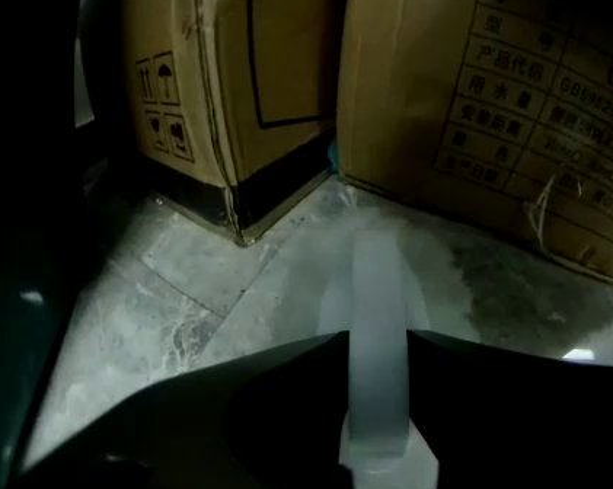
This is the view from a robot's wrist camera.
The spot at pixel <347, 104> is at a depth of 0.219 m.
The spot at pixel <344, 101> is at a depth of 0.219 m.
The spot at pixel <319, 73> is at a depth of 0.201 m.
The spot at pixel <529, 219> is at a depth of 0.164 m.
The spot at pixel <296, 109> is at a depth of 0.205 m.
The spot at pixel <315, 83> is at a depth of 0.205 m.
